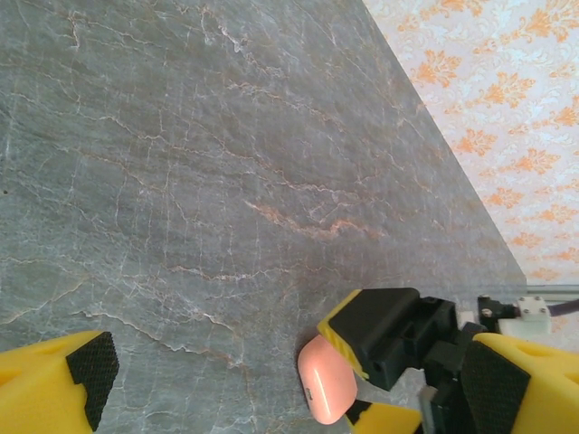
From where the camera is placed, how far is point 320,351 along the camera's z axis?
25.0 cm

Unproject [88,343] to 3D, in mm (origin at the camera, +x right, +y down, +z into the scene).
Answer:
(-47, 30, 84)

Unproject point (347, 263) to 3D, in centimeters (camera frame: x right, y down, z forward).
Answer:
(5.6, 4.1, 31.8)

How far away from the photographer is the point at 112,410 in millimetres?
167

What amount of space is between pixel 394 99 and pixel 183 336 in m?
0.37

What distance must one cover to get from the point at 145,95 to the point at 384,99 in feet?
0.97

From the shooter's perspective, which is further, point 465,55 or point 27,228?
point 465,55

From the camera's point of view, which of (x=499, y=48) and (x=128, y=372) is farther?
(x=499, y=48)

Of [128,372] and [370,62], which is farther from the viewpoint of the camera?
[370,62]

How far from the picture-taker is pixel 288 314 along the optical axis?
0.842 ft

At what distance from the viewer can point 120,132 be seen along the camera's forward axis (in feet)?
0.62

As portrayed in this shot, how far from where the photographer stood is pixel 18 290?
149 mm

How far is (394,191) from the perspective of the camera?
0.40 meters

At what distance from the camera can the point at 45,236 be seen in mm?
158

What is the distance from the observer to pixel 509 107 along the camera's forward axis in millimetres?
469

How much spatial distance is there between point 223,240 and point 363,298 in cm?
9.6

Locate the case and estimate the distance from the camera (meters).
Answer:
[327,389], 0.244 meters

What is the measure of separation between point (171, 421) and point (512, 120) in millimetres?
535
